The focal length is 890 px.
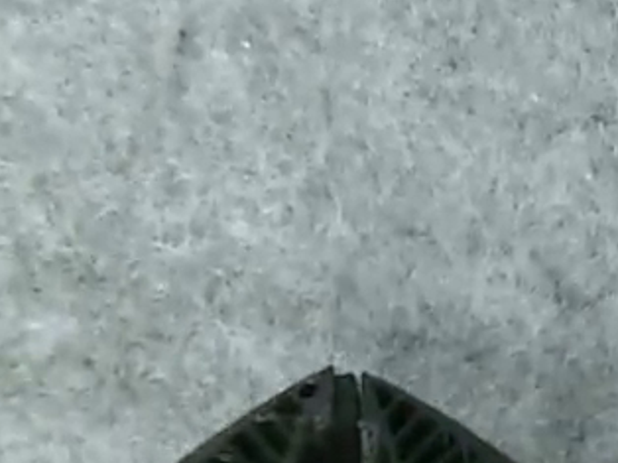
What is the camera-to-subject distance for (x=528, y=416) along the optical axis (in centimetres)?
14.4

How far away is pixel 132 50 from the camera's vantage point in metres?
0.15

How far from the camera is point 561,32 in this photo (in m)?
0.15

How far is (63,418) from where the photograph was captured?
14.5 centimetres

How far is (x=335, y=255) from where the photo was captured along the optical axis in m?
0.15

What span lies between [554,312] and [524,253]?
0.01m

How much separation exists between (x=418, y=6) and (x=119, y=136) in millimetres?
53

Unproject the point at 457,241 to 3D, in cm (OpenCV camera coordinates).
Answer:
(2.5, 0.2, 14.7)

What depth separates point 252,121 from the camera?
14.9cm

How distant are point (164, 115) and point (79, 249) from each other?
25 mm

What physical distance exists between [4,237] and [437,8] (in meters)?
0.08

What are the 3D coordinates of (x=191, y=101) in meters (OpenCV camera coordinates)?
(-0.019, -0.021, 0.149)

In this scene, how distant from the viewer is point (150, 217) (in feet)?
0.48

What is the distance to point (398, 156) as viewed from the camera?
14.8 cm

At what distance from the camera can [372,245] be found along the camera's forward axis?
5.78 inches

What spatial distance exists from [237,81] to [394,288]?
0.04m

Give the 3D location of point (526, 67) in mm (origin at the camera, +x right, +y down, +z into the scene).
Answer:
(36, -27, 149)

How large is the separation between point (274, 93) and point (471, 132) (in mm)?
33
